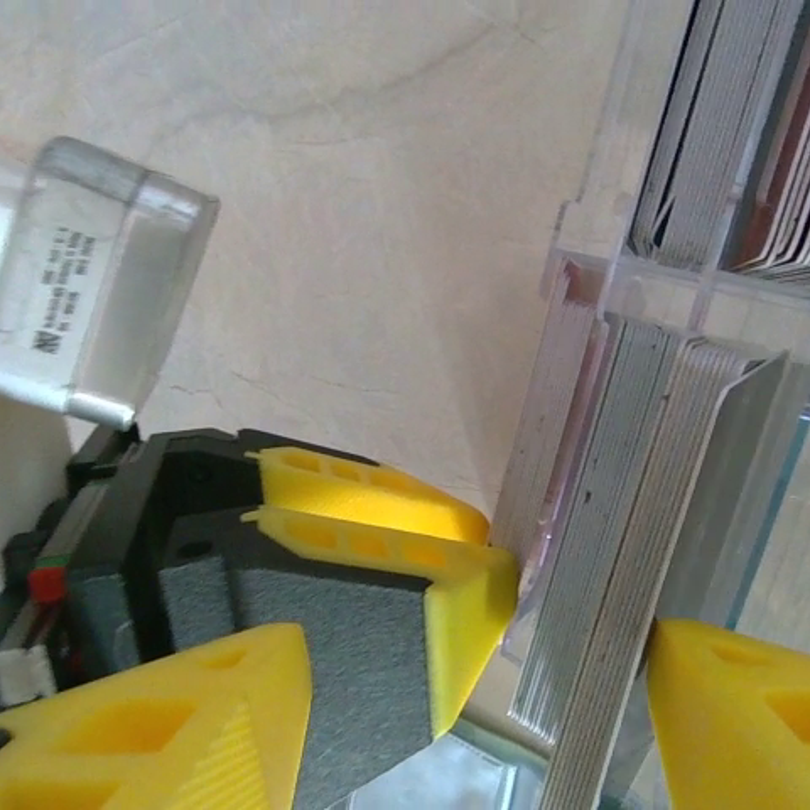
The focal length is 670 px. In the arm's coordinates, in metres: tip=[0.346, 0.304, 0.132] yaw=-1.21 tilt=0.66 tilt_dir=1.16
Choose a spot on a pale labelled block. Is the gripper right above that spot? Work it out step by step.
Pale labelled block: at (86, 287)
Going straight down, the gripper lands at: (664, 518)
Gap right in the picture ≈ -0.056 m
Gap up in the picture ≈ 0.054 m
Picture right, in the arm's axes = (cos(yaw), sin(yaw)) = (cos(-1.21), sin(-1.21)) = (0.353, -0.936)
Picture up, in the arm's axes = (-sin(yaw), cos(yaw)) = (0.936, 0.353)
Move = gap right · picture right + gap up · picture up = -0.056 · (0.353, -0.936) + 0.054 · (0.936, 0.353) = (0.031, 0.071) m
New position = tip + move = (0.346, 0.304) + (0.031, 0.071) = (0.377, 0.375) m
Distance to move = √(0.031² + 0.071²) = 0.077 m
Lined up (within 0.02 m)? 0.077 ≥ 0.02, so no
